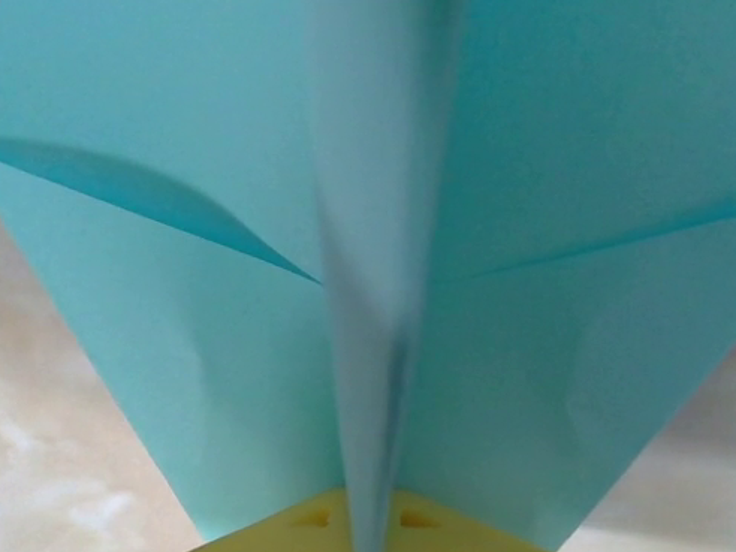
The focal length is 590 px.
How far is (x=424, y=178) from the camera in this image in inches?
3.23

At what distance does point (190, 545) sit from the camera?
4.34 inches

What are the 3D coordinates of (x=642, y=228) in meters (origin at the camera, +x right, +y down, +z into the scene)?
(0.037, -0.007, 0.080)

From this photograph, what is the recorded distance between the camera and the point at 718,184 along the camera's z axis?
0.077 metres

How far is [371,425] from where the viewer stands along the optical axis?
0.309 feet

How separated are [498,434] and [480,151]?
0.145 ft

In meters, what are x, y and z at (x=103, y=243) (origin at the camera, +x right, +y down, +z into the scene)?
(-0.041, -0.005, 0.091)

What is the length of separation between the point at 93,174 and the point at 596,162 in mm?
72

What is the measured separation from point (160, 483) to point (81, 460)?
0.016 metres

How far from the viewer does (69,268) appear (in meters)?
0.094

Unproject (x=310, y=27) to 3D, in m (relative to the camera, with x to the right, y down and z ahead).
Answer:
(-0.008, -0.032, 0.078)

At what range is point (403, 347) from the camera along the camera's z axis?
0.090m

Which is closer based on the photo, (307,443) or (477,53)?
(477,53)

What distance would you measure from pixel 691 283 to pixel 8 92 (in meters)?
0.102

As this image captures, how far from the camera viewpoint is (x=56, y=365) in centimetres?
10.1

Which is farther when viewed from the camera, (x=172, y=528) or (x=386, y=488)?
(x=172, y=528)

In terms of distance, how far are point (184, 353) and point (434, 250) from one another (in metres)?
0.044

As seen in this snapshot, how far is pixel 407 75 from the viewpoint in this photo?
78 millimetres

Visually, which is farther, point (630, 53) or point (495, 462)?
point (495, 462)

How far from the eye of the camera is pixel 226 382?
96 millimetres

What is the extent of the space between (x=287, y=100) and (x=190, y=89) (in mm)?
14
